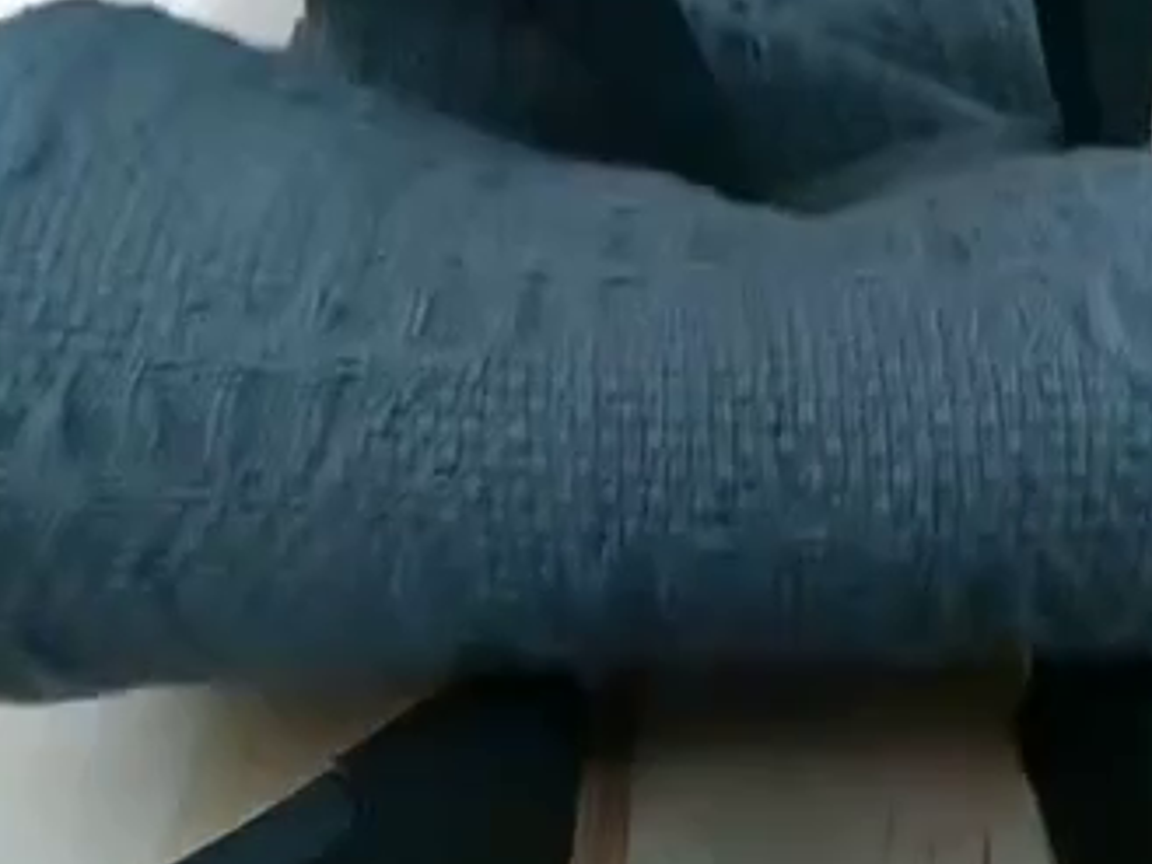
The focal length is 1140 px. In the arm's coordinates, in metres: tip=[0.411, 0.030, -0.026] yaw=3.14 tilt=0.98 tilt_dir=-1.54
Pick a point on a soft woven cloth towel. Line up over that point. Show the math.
Soft woven cloth towel: at (642, 449)
Spot straight below the gripper: (826, 676)
Offset right in the picture ≈ -0.014 m
Offset up in the picture ≈ 0.004 m
Picture right, in the arm's axes = (cos(yaw), sin(yaw)) = (cos(3.14), sin(3.14)) = (-1.000, 0.002)
Picture up, in the arm's axes = (-sin(yaw), cos(yaw)) = (-0.002, -1.000)
Move = offset right × picture right + offset up × picture up = -0.014 × (-1.000, 0.002) + 0.004 × (-0.002, -1.000) = (0.014, -0.004) m
New position = tip + move = (0.411, 0.030) + (0.014, -0.004) = (0.425, 0.026) m
Distance to move = √(0.014² + (-0.004)²) = 0.015 m
Lined up already (within 0.02 m)? 0.015 < 0.02, so yes
